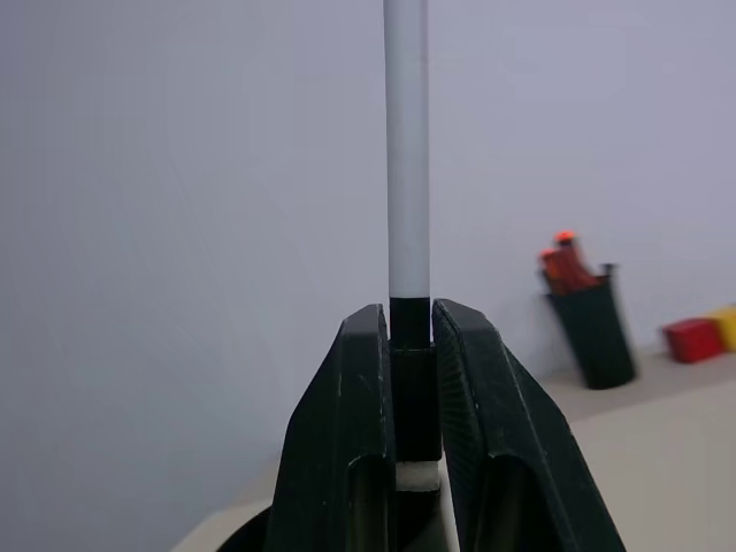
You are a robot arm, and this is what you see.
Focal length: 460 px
Judging by eye, the point at (77, 405) is 82.7 cm from the camera.
Along the camera's viewing axis, the point at (530, 421) is 6.3 cm out.
Between the point at (110, 265) and the point at (514, 419), the lens is nearest to the point at (514, 419).
A string stretched from the point at (514, 419) to the point at (182, 294) would measure 79.8 cm.
In the real scene, the point at (74, 192) and the point at (110, 265) are separated by 15.0 cm, point to point.
